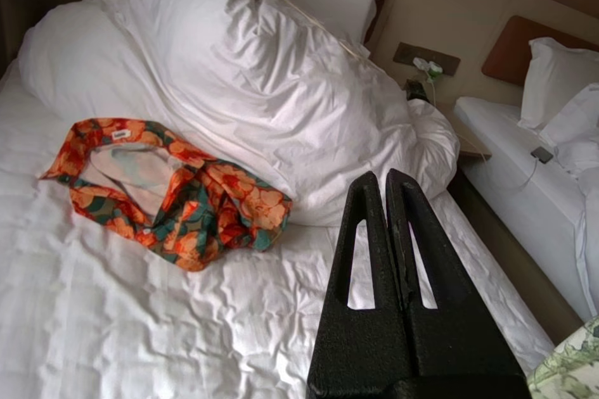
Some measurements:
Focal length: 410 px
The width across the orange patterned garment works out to 20.8 centimetres.
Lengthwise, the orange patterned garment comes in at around 44.1 centimetres.
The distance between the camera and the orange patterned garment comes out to 72.8 centimetres.
